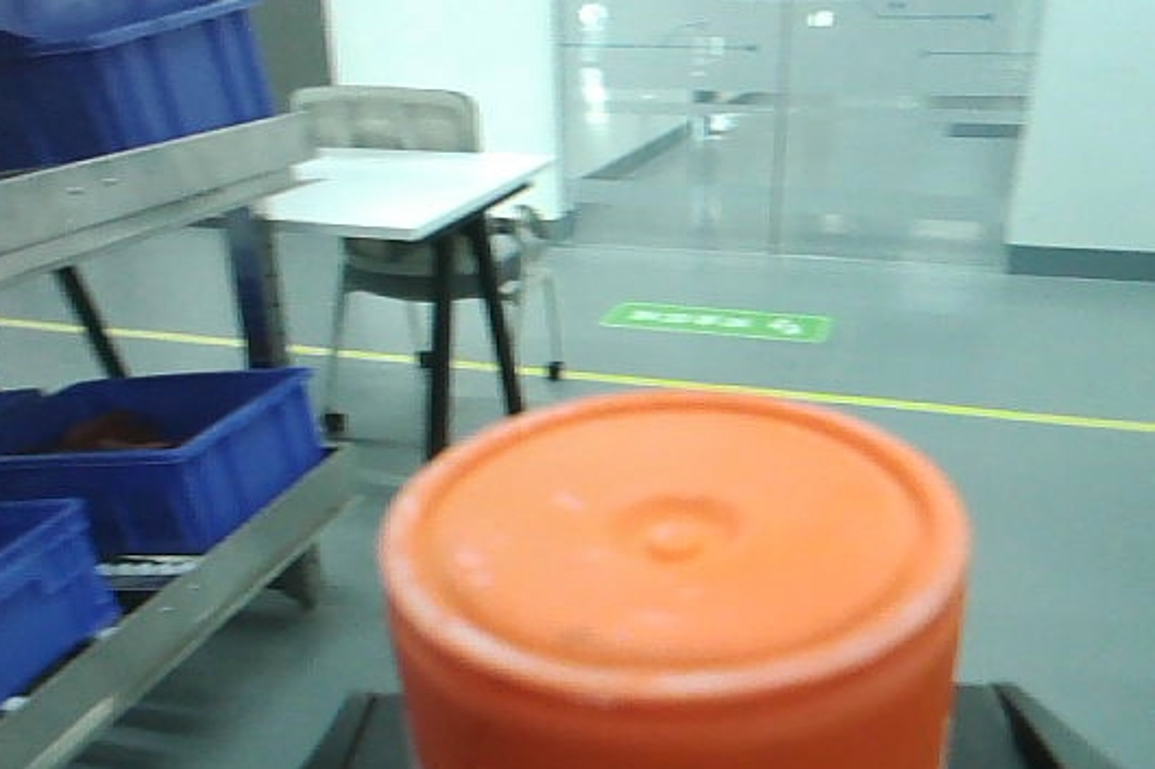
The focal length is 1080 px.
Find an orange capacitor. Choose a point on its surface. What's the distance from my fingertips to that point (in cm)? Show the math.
Where the fingertips would meet: at (672, 732), depth: about 12.0 cm
Orange capacitor: at (676, 608), depth: about 7.5 cm
Forward = object depth - fingertip depth = 7.5 - 12.0 = -4.5 cm
Right of the fingertips: about 0.0 cm
Down from the fingertips: about -2.0 cm
Total distance = sqrt(forward^2 + right^2 + down^2) = sqrt((-4.5)^2 + 0.0^2 + (-2.0)^2) = 4.9 cm
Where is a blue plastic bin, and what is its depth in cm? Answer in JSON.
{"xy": [42, 600], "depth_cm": 107.1}
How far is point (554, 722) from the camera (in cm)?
7.0
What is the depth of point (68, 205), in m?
1.168
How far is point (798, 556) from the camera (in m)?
0.080
